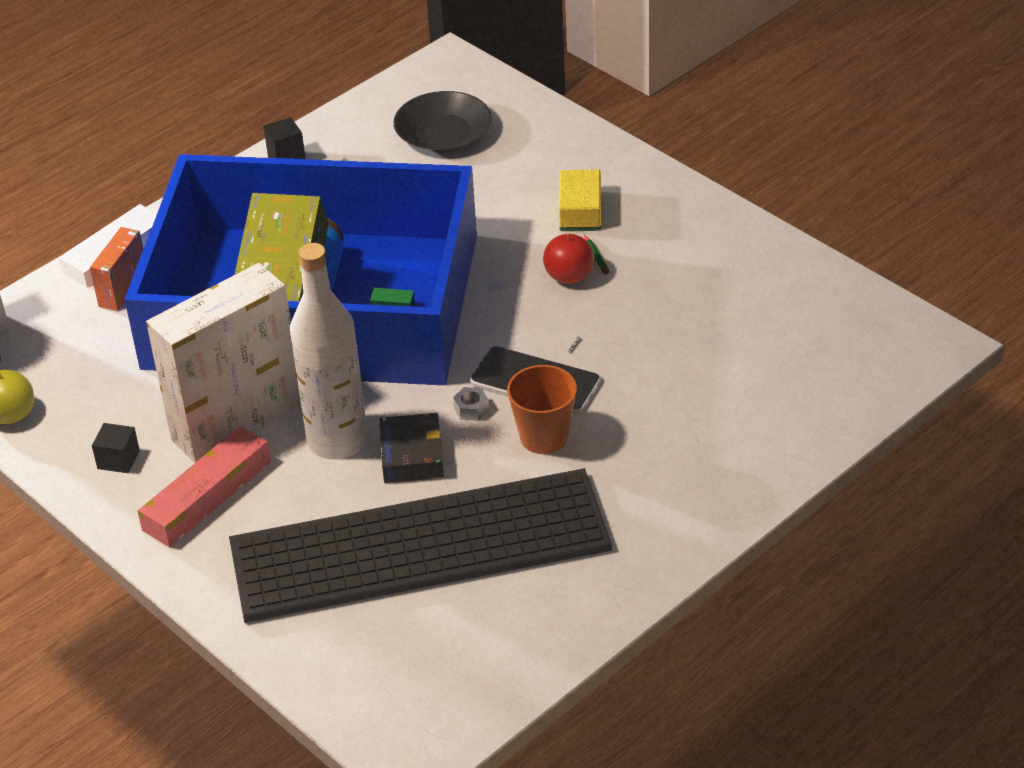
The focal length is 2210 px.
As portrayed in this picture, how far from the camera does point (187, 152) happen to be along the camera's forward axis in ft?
14.14

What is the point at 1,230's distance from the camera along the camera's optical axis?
4.16 m

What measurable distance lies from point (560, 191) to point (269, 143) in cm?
42.9

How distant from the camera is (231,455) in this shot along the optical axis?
267.2cm

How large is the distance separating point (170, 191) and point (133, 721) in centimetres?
85.0

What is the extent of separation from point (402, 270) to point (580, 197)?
10.38 inches

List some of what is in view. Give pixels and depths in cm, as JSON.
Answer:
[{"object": "nut", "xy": [468, 398], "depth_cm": 276.7}]

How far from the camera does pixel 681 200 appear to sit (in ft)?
10.01

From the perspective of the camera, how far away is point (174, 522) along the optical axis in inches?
102.42

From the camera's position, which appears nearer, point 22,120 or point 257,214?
point 257,214

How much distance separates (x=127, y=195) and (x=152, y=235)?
1401 mm

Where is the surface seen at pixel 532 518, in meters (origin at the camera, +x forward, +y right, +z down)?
(2.600, 0.024, 0.159)

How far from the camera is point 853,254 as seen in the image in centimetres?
399.8

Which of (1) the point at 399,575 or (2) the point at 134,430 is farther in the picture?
(2) the point at 134,430

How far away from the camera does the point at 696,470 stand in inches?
105.11

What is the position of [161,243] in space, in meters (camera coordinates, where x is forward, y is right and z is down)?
(2.871, -0.456, -0.183)

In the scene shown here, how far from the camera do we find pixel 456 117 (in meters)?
3.21

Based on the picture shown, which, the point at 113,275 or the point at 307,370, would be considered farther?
the point at 113,275
